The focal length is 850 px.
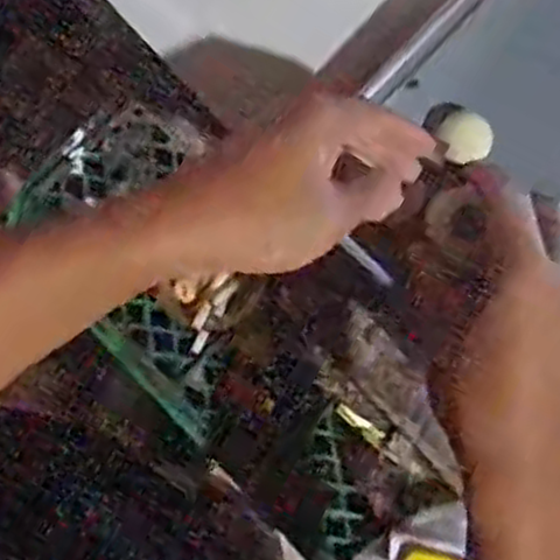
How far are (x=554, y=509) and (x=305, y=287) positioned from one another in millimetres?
309

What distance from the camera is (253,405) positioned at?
681 mm

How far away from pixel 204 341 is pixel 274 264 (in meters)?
0.292

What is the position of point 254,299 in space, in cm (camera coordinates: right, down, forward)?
(-2.0, 1.5, 67.7)

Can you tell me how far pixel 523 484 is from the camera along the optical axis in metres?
0.406

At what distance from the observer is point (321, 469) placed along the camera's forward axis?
0.677m

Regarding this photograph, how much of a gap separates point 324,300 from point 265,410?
0.097 metres

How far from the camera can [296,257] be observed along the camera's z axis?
396 mm

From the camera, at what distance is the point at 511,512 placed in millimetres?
406

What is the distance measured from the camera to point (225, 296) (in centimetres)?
66.9

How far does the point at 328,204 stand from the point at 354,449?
0.326 metres

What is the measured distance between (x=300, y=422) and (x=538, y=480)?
29.5cm

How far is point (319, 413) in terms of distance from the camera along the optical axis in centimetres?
68.1

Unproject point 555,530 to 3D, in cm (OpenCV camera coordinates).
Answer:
(12.3, 11.0, 40.1)

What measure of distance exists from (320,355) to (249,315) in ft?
0.209

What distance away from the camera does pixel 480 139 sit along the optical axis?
1.651 ft

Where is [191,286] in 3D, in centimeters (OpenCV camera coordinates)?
(-6.9, 0.5, 66.8)

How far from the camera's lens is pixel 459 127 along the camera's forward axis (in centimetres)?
49.9
